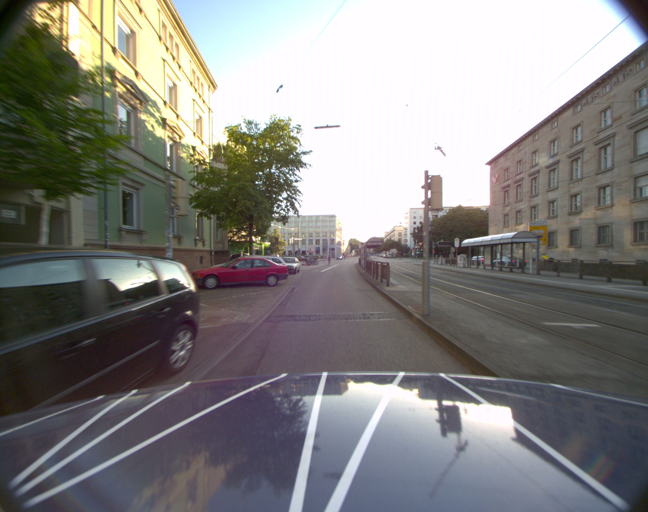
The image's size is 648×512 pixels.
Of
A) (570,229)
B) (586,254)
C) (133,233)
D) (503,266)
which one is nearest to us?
(133,233)

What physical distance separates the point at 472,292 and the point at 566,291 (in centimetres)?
379

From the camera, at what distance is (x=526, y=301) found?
313 inches

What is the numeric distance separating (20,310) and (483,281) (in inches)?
692

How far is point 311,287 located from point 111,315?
9.47 metres

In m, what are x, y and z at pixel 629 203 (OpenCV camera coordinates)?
(29.22, -5.31, 21.87)

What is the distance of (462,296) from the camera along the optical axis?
907 centimetres

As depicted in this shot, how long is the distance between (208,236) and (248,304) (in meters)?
13.5

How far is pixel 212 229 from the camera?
1930 cm

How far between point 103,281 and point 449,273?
23083mm

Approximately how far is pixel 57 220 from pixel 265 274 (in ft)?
23.8

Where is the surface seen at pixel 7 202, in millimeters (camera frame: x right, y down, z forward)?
(-8786, -1543, 6295)

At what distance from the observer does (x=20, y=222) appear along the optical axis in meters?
7.65

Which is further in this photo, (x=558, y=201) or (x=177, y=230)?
(x=558, y=201)

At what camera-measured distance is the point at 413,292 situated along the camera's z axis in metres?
9.09

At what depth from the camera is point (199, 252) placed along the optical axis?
56.0 ft

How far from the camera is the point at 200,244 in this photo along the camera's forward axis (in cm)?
1756

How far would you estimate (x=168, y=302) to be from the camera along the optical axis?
112 inches

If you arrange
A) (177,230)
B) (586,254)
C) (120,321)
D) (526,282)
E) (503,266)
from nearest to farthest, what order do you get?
(120,321) < (526,282) < (177,230) < (503,266) < (586,254)

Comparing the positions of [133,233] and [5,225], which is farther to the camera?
[133,233]

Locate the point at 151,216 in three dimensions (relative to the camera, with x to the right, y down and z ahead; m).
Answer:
(-9.26, -2.23, 12.09)

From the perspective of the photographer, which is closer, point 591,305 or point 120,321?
point 120,321

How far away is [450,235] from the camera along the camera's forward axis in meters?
75.3
